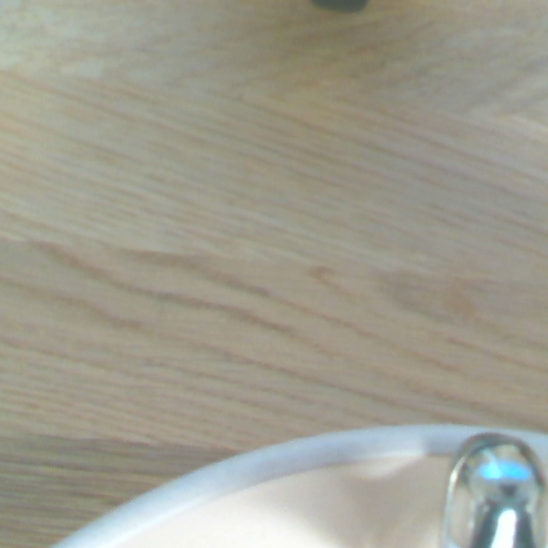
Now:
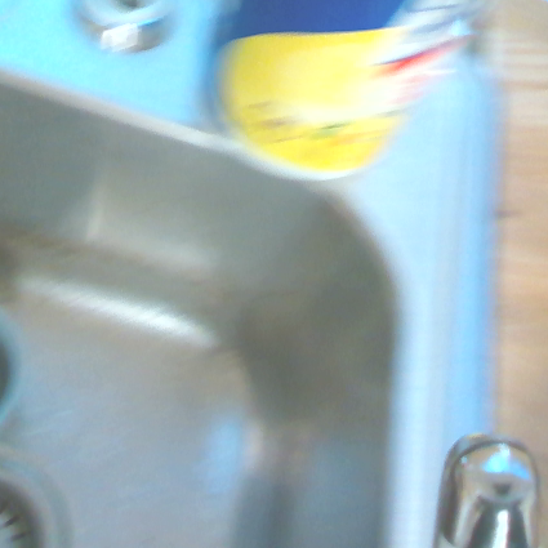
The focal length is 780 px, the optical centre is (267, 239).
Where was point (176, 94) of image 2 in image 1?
out of view
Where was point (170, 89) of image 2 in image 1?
out of view
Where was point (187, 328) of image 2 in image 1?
out of view
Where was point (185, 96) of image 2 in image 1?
out of view
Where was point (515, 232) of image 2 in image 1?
out of view
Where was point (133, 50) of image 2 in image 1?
out of view
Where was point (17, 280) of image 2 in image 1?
out of view
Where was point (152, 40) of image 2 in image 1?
out of view
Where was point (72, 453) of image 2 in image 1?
out of view
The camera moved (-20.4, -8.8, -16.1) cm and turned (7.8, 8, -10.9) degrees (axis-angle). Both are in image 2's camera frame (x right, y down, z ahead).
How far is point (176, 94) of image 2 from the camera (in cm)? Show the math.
Match in image 1: out of view, so can't triangulate
Depth by eye ≈ 38.3 cm
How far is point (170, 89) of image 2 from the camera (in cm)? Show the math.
Match in image 1: out of view, so can't triangulate
Depth by eye ≈ 38.4 cm
